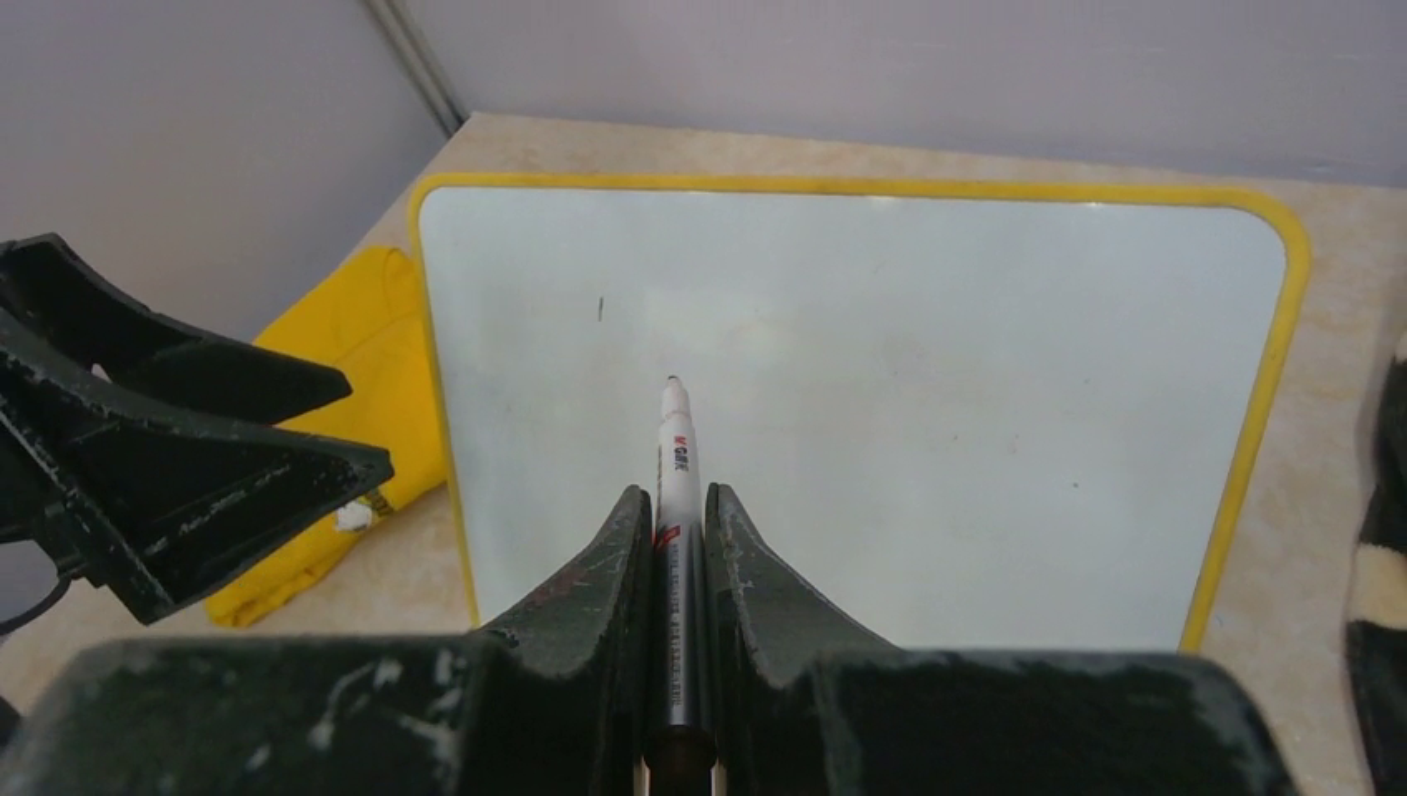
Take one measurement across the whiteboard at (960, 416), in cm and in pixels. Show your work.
True size: about 33.8 cm
Opposite edges: (443, 407), (1244, 422)
Apparent size = sqrt((1244 - 443)^2 + (422 - 407)^2) = 801 px
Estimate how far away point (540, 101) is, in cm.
80.6
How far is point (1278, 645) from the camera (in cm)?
35.7
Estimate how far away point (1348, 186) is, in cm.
50.2
